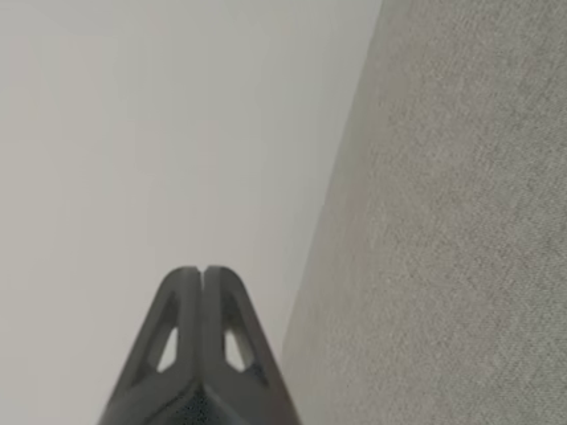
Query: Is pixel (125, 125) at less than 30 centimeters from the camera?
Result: No
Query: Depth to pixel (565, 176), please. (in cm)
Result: Its depth is about 20.3 centimeters.
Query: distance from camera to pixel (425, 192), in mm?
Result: That's 285 millimeters.
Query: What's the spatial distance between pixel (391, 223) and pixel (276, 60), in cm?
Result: It comes to 25.9 centimeters.
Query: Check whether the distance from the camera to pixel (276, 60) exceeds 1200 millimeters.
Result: No
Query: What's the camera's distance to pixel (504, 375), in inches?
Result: It's roughly 8.8 inches from the lens.
